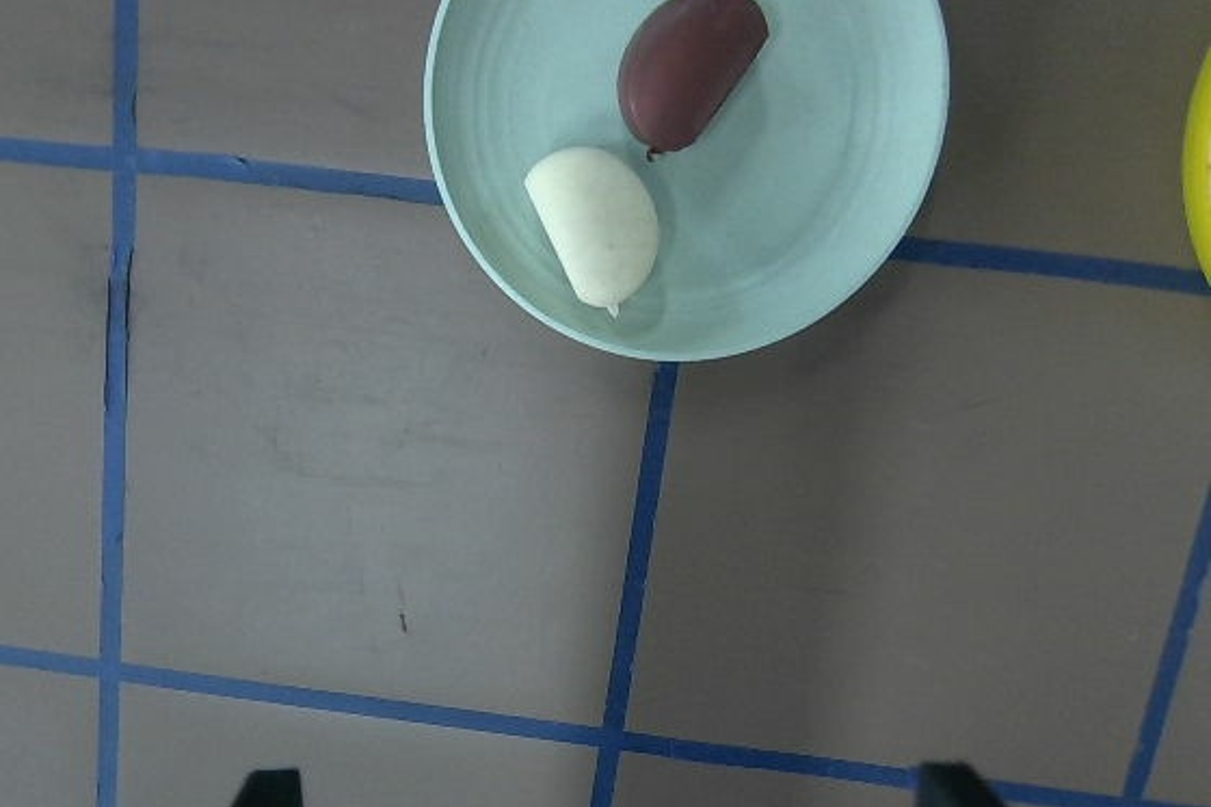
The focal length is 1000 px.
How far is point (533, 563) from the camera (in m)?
0.452
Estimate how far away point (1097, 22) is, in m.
0.389
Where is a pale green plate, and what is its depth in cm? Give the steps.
Pixel: (794, 195)
Edges: (427, 135), (941, 135)
Apparent size = 941 − 427 = 514 px
Physical size ≈ 19.6 cm
Depth = focal length × physical size ÷ apparent size = 1000 × 19.6 ÷ 514 = 38.1 cm
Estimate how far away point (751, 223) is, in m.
0.411
